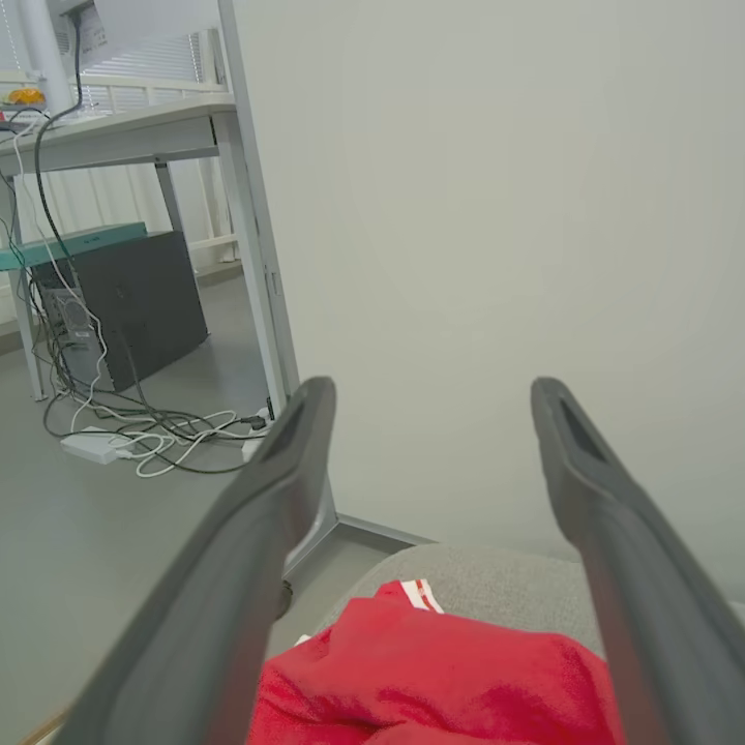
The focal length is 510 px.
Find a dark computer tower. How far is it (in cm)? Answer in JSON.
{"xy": [131, 277], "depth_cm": 165.8}
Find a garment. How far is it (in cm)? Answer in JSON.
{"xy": [417, 674], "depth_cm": 21.2}
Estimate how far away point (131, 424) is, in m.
1.444
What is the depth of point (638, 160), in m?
0.502
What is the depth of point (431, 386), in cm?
71.8
